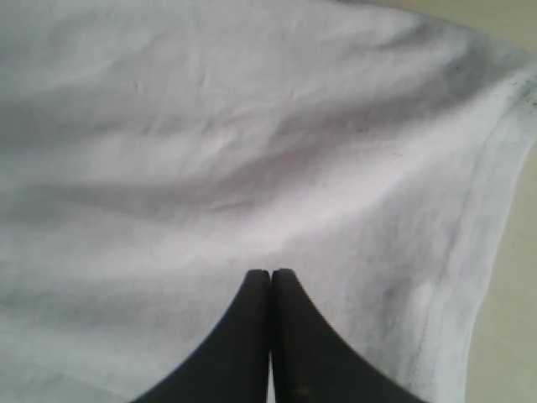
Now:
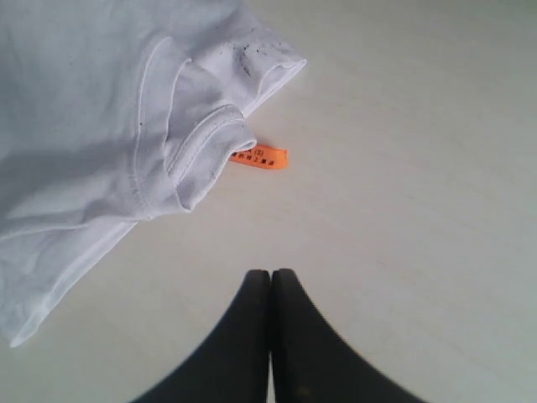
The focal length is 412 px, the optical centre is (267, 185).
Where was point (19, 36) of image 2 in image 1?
out of view
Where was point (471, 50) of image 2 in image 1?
out of view
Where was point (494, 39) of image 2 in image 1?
out of view
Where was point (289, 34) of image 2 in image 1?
out of view
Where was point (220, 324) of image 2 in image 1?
on the gripper
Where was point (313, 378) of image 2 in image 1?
on the gripper
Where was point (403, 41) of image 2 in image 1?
out of view
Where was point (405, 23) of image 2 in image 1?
out of view
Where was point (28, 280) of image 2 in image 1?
out of view
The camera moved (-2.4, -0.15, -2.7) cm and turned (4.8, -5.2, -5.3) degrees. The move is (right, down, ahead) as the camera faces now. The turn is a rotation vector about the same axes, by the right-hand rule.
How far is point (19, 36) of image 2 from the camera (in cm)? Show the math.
Same point in image 1: out of view, so can't triangulate
Depth ≈ 28.2 cm
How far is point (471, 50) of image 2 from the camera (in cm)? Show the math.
Same point in image 1: out of view, so can't triangulate
Depth ≈ 23.8 cm
